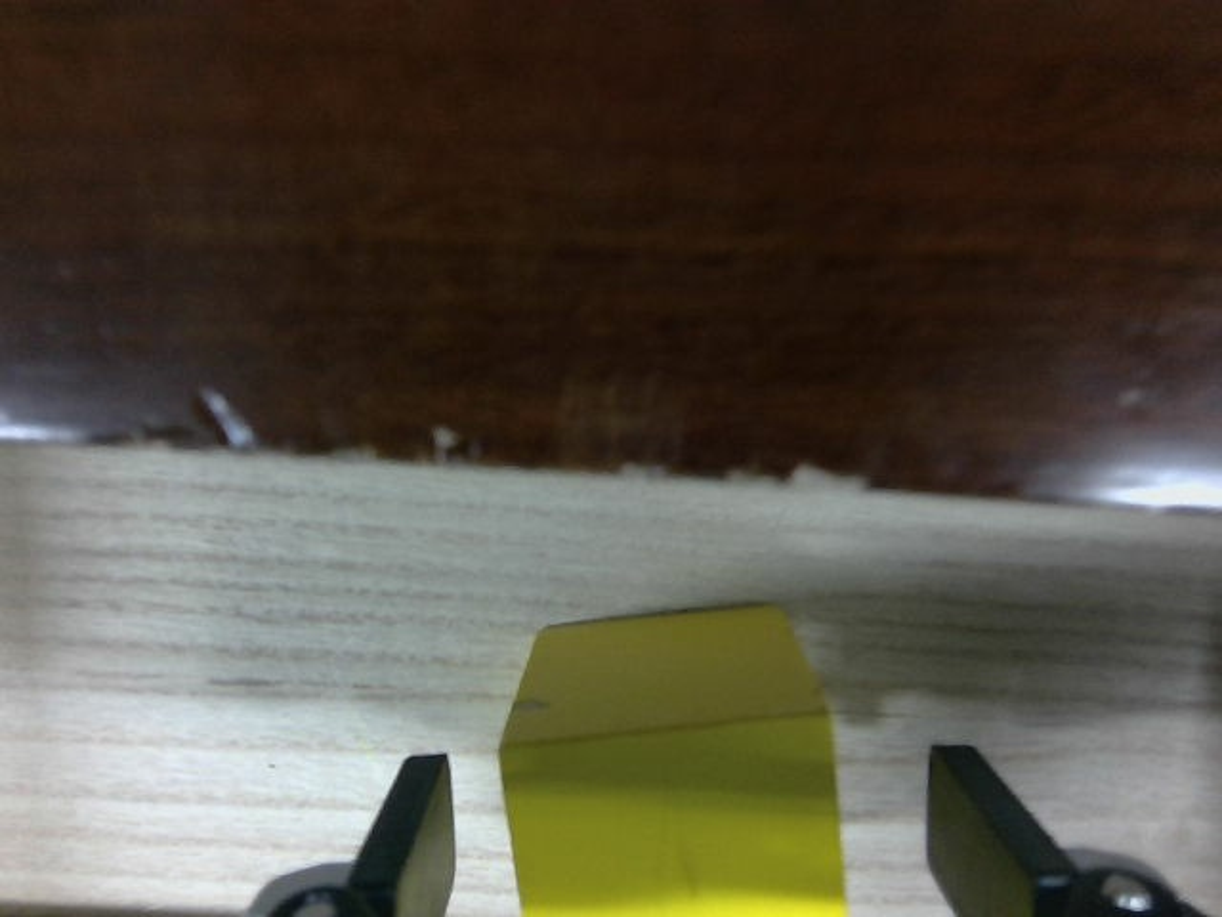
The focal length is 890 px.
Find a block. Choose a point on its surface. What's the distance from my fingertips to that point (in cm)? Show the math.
Where the fingertips would meet: at (685, 779), depth ≈ 16.0 cm
Block: at (669, 759), depth ≈ 13.0 cm
Forward = object depth - fingertip depth = 13.0 - 16.0 = -3.0 cm
Right of the fingertips ≈ -0.5 cm
Down from the fingertips ≈ -1.4 cm
Straight-line distance = √(forward² + right² + down²) = √((-3.0)² + (-0.5)² + (-1.4)²) = 3.3 cm
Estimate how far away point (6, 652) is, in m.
0.18
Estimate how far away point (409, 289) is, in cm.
8.2
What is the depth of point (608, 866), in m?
0.13
